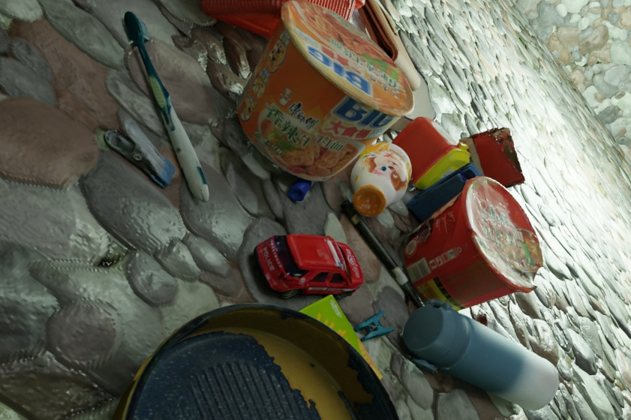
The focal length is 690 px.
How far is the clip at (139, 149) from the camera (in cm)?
51.4
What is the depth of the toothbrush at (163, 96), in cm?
57.0
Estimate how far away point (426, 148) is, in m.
0.87
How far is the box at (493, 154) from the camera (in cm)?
101.7
